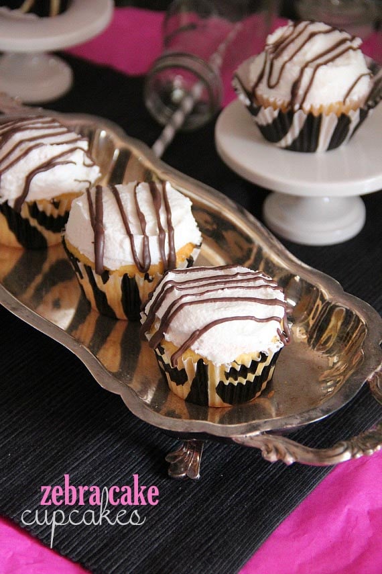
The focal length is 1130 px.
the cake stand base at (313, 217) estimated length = 6.5 cm.
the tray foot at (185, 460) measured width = 1.6 cm.
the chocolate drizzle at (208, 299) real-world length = 6.6 cm.
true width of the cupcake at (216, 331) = 7.0 cm.
